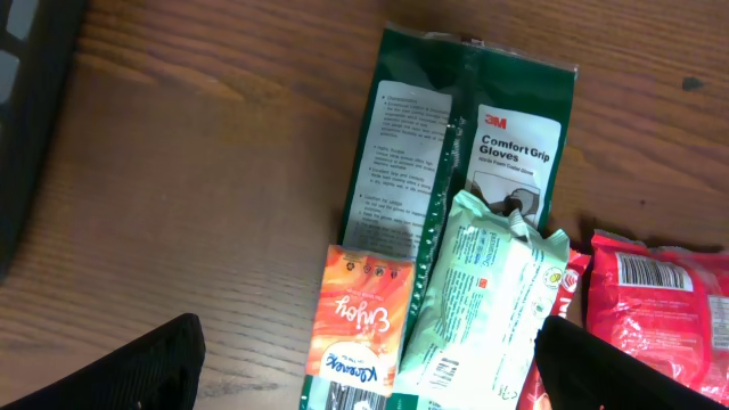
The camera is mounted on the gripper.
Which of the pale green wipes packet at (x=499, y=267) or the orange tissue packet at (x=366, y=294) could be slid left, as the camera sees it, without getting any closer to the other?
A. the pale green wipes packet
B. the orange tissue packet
B
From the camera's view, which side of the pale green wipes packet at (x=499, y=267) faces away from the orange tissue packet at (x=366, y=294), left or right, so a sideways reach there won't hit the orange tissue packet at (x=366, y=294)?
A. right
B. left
A
